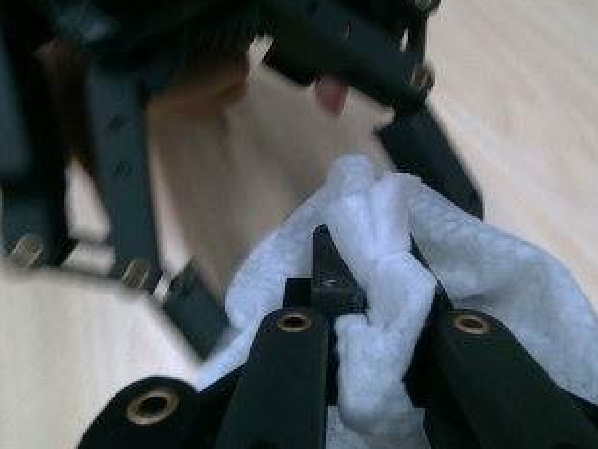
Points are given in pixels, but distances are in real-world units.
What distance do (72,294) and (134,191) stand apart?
0.292 feet

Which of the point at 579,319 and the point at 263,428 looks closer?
the point at 263,428

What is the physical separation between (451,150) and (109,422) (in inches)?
4.04

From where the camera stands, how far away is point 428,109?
0.115 meters

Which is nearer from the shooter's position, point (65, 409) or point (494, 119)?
point (65, 409)

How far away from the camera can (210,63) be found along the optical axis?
0.425 ft

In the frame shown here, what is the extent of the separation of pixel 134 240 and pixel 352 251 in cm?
4.9

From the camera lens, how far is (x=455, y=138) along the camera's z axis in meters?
0.176

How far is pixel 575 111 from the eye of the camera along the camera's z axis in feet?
0.575

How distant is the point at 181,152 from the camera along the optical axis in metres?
0.190

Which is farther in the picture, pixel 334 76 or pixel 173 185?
pixel 173 185

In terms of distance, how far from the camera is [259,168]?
181 mm

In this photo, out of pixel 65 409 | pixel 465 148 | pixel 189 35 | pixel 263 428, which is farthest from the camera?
pixel 465 148

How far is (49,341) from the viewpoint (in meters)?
0.153

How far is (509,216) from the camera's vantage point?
15.4 cm

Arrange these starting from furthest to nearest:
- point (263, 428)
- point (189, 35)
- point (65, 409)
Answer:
point (65, 409), point (189, 35), point (263, 428)

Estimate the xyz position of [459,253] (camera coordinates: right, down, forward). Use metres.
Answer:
(0.033, 0.006, 0.086)

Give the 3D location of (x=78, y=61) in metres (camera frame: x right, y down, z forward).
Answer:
(-0.051, -0.038, 0.100)

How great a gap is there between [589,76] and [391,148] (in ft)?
0.418

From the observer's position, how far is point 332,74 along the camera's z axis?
11.3 cm

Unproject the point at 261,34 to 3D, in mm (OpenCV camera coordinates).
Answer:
(-10, -49, 109)

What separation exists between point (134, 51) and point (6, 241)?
0.161 ft
